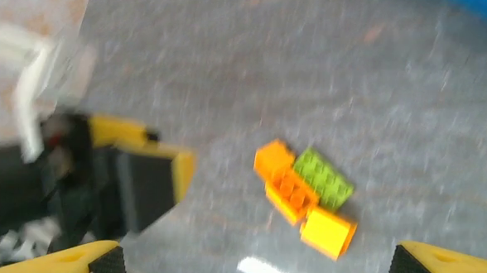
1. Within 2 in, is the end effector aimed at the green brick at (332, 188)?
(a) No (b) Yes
a
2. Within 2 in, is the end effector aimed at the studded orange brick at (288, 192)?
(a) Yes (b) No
b
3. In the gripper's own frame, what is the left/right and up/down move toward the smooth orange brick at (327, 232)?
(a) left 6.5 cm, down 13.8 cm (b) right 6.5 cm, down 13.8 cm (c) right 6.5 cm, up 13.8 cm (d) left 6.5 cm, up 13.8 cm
b
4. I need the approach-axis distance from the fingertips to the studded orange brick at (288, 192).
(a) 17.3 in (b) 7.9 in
b
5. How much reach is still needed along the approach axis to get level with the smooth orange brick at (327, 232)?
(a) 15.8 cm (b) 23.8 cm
a
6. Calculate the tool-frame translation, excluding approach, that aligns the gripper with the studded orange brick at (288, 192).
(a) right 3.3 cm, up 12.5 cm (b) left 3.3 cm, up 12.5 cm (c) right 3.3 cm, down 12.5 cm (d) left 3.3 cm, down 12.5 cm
c
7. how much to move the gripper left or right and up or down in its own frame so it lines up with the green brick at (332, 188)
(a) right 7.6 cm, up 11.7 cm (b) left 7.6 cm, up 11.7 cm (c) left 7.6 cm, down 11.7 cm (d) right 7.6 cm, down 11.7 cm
d
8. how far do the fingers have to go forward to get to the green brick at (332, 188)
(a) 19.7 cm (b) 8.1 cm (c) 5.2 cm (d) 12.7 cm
a
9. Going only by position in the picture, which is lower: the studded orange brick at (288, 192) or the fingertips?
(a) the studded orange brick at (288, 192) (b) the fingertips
b
